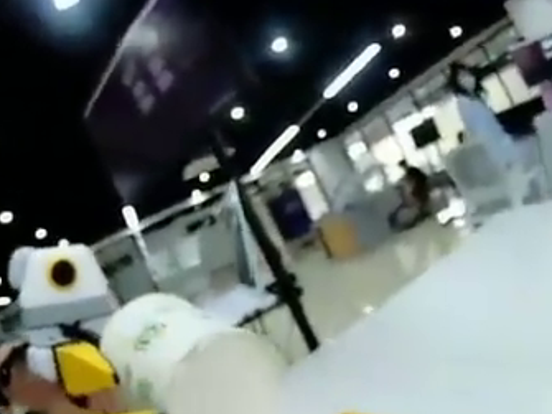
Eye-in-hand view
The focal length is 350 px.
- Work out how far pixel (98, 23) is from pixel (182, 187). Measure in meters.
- About 4.32 m, straight-line.
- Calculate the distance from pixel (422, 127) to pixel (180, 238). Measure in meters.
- Around 4.48 m.
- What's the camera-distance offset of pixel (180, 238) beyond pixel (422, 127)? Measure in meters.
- Approximately 1.72 m.
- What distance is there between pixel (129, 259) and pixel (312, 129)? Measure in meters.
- About 4.08 m.
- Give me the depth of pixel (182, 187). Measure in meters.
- 6.26 m, roughly.
